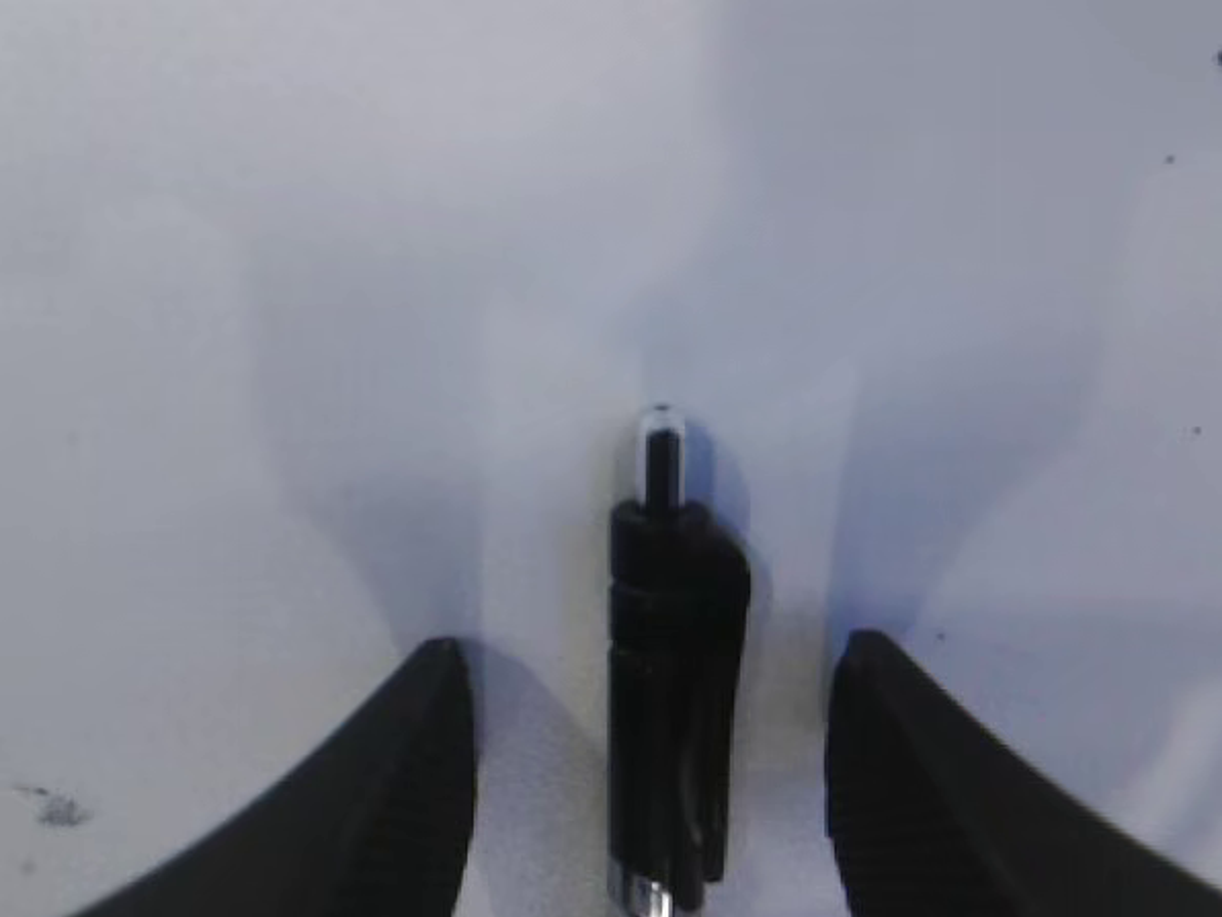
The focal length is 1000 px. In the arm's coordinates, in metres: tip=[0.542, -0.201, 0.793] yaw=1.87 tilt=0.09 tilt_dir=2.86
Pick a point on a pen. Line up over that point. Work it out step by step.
Pen: pixel (673, 678)
Where the gripper would land: (646, 664)
Error right in the image ~ 0.002 m
Error up in the image ~ 0.004 m
Image right, in the arm's axes = (cos(yaw), sin(yaw)) = (cos(1.87), sin(1.87)) = (-0.295, 0.956)
Image up, in the arm's axes = (-sin(yaw), cos(yaw)) = (-0.956, -0.295)
Move = error right * image right + error up * image up = 0.002 * (-0.295, 0.956) + 0.004 * (-0.956, -0.295) = (-0.004, 0.001) m
New position = tip + move = (0.542, -0.201) + (-0.004, 0.001) = (0.538, -0.200) m
Distance to move = sqrt((-0.004)**2 + 0.001**2) = 0.004 m
Lined up before moving (within 0.02 m)? 0.004 < 0.02, so yes
